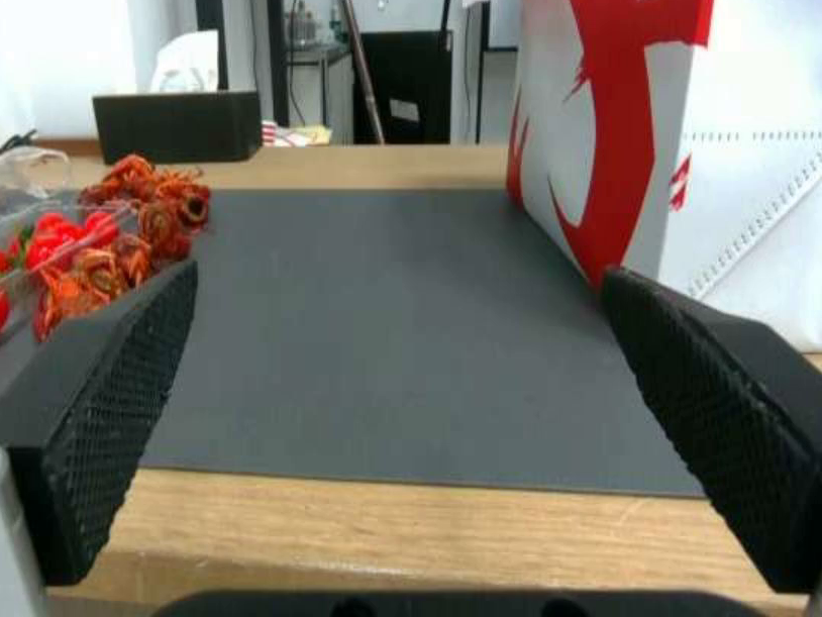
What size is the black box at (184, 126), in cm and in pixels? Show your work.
Real size ≈ 24.3 cm
Opposite edges: (98, 129), (260, 125)
Size in pixels = √((260 − 98)² + (129 − 125)²) = 162 px
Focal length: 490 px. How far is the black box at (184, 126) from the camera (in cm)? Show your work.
Distance = focal length × real size ÷ size in pixels = 490 × 24.3 ÷ 162 = 73.5 cm
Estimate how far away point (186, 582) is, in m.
0.20
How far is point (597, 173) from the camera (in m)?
0.33
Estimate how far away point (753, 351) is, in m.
0.09
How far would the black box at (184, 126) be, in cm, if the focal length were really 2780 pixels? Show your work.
Distance = focal length × real size ÷ size in pixels = 2780 × 24.3 ÷ 162 = 417.0 cm
